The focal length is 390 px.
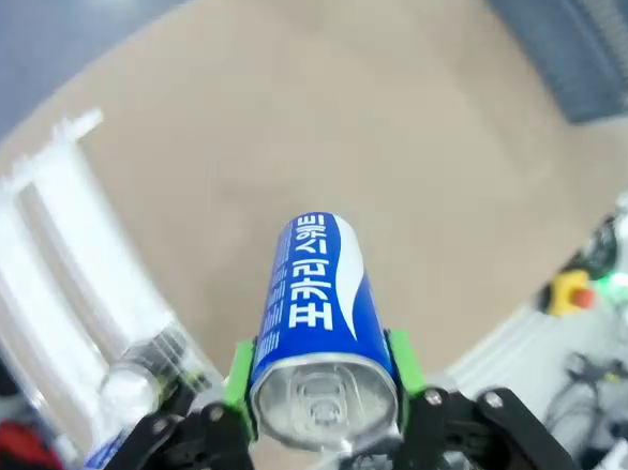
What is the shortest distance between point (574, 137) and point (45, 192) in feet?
2.46

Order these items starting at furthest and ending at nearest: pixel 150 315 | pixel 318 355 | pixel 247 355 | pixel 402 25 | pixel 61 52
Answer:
pixel 61 52 → pixel 402 25 → pixel 150 315 → pixel 247 355 → pixel 318 355

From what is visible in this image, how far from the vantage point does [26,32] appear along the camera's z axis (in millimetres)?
1192

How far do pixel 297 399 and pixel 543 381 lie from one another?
74.2 centimetres

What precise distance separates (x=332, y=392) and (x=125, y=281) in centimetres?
37.6

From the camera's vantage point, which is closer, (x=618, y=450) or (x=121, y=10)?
(x=618, y=450)

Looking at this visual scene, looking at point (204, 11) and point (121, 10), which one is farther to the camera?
point (121, 10)

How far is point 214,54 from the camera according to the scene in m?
0.43

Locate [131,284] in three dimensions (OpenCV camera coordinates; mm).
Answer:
(-213, 56, 416)

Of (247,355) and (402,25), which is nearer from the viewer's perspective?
(247,355)

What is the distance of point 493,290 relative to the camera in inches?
18.75

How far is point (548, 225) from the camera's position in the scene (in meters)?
0.49

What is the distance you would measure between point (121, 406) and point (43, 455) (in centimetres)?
136.2

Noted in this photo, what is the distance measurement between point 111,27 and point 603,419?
206.5cm

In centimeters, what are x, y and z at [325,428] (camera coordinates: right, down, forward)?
(0.4, 6.4, 11.6)

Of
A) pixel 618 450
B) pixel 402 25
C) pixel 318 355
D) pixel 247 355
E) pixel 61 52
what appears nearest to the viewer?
pixel 318 355

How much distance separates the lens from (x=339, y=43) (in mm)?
450

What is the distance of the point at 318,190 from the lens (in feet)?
1.47

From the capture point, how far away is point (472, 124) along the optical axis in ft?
1.55

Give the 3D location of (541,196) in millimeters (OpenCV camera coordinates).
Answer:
(324, -57, 486)

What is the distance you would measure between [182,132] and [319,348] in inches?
15.16

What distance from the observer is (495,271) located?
1.562 feet

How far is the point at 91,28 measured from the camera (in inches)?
49.27
